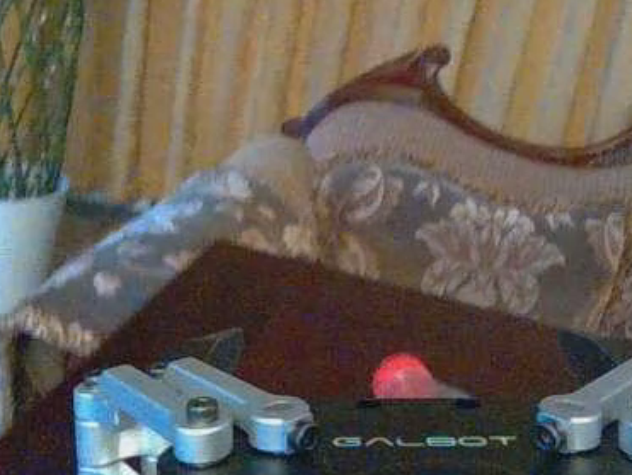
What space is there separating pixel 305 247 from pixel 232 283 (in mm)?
823

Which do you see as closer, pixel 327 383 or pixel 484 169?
pixel 327 383

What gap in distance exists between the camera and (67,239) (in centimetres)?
230.1

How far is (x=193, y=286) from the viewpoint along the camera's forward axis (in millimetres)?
488

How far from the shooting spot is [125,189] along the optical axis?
248.6 cm

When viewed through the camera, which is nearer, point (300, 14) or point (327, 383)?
point (327, 383)

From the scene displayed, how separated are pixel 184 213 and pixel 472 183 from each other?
66.4cm

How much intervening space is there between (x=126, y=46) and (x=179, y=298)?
200.7cm

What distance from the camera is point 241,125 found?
7.648ft

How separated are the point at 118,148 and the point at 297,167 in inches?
43.96

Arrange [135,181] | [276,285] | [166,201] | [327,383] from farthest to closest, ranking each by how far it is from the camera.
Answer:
[135,181] → [166,201] → [276,285] → [327,383]

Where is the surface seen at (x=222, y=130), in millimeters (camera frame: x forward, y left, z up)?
(2343, 323, 376)

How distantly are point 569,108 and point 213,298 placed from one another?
1862 millimetres

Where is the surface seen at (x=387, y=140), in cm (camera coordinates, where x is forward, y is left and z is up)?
(153.8, -16.7, 22.6)

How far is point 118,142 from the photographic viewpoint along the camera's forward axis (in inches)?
94.57

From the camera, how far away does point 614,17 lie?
75.37 inches

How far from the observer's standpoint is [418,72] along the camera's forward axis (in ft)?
5.258

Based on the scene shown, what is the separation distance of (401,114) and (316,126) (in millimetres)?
217

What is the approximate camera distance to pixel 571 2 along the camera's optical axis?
193.5 centimetres

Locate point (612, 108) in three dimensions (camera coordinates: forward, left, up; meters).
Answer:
(1.988, -0.920, 0.401)

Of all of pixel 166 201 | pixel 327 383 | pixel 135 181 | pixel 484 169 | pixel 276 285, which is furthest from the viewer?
pixel 135 181

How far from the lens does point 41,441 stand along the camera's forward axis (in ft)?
1.096
